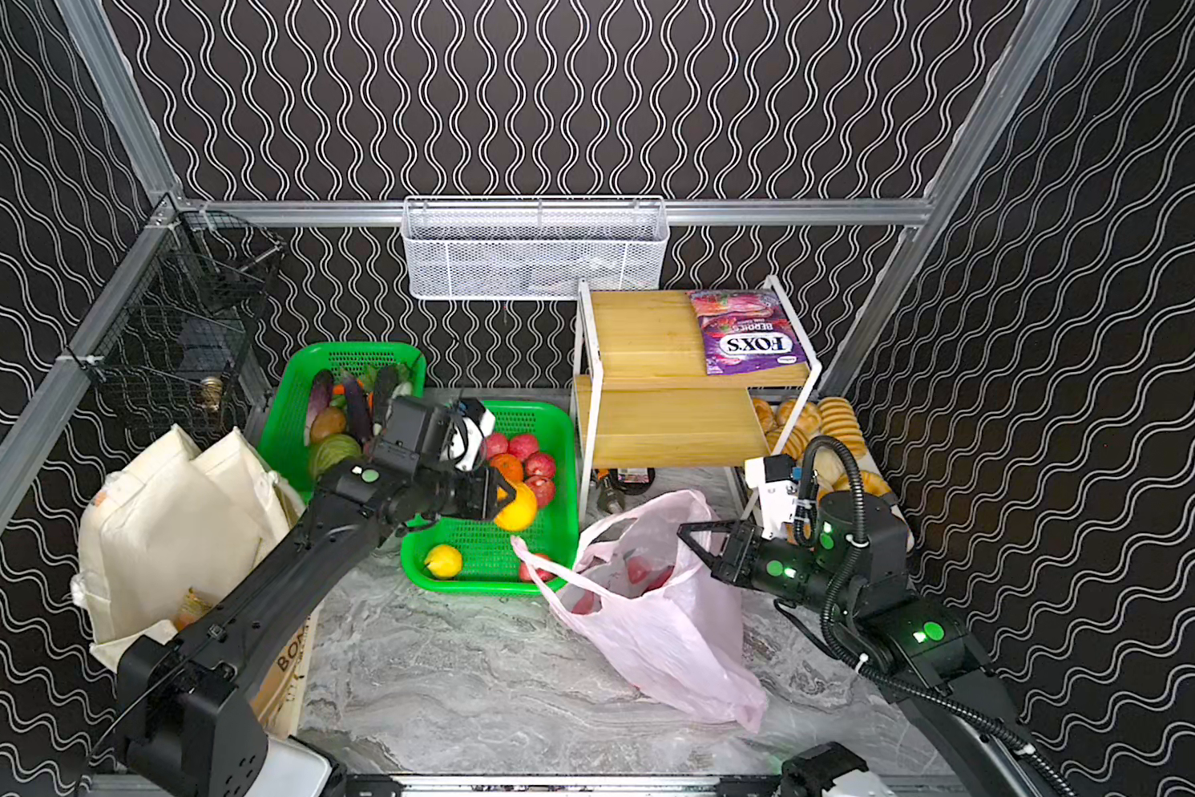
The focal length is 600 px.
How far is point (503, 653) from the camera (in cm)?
89.3
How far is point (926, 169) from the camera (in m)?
0.914
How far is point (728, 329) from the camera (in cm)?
80.2
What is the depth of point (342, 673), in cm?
87.6
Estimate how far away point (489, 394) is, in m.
1.269
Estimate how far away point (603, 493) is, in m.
1.064
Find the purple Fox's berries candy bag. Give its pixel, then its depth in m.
(743, 331), 0.798 m
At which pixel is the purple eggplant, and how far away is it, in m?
(321, 394), 1.175 m
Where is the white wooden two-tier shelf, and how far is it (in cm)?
(664, 382), 79.0 cm
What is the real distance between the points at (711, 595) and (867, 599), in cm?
28.7
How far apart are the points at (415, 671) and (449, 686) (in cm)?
5.6
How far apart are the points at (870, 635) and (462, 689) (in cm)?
54.8
